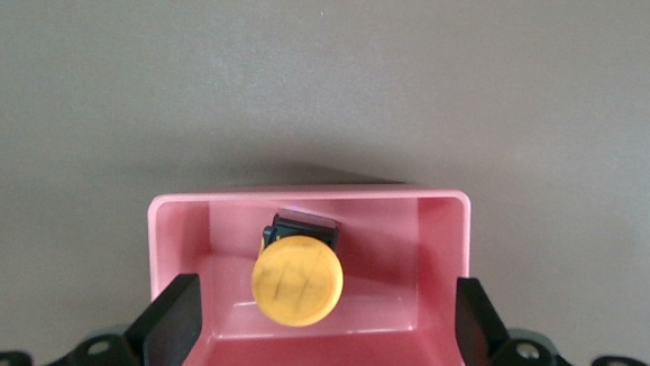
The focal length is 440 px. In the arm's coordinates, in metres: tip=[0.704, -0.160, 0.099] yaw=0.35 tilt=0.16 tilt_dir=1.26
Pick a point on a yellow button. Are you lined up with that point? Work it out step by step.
Yellow button: pixel (296, 280)
Spot straight below the gripper: (330, 269)
Error right in the picture ≈ -0.014 m
Error up in the picture ≈ -0.003 m
Picture right, in the arm's axes = (cos(yaw), sin(yaw)) = (cos(0.35), sin(0.35)) = (0.939, 0.343)
Picture up, in the arm's axes = (-sin(yaw), cos(yaw)) = (-0.343, 0.939)
Move = error right * picture right + error up * picture up = -0.014 * (0.939, 0.343) + (-0.003) * (-0.343, 0.939) = (-0.012, -0.008) m
New position = tip + move = (0.704, -0.160) + (-0.012, -0.008) = (0.692, -0.168) m
Distance to move = sqrt((-0.012)^2 + (-0.008)^2) = 0.014 m
Lined up (within 0.02 m)? 0.014 < 0.02, so yes
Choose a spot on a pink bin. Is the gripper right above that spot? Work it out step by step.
Pink bin: pixel (386, 340)
Spot straight below the gripper: (330, 269)
Error right in the picture ≈ 0.035 m
Error up in the picture ≈ -0.069 m
Picture right, in the arm's axes = (cos(yaw), sin(yaw)) = (cos(0.35), sin(0.35)) = (0.939, 0.343)
Picture up, in the arm's axes = (-sin(yaw), cos(yaw)) = (-0.343, 0.939)
Move = error right * picture right + error up * picture up = 0.035 * (0.939, 0.343) + (-0.069) * (-0.343, 0.939) = (0.057, -0.053) m
New position = tip + move = (0.704, -0.160) + (0.057, -0.053) = (0.761, -0.213) m
Distance to move = sqrt(0.057^2 + (-0.053)^2) = 0.078 m
Lined up (within 0.02 m)? 0.078 >= 0.02, so no
